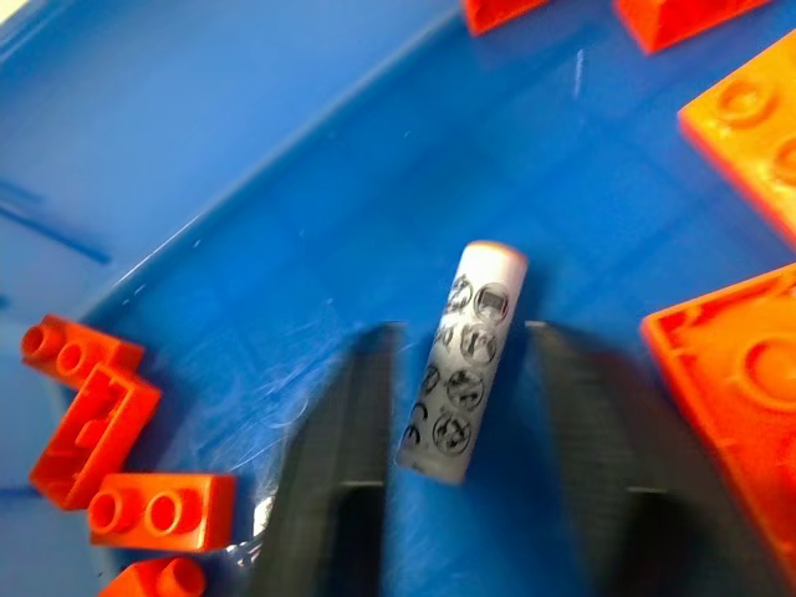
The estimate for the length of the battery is five centimetres.
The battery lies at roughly ten centimetres from the camera.
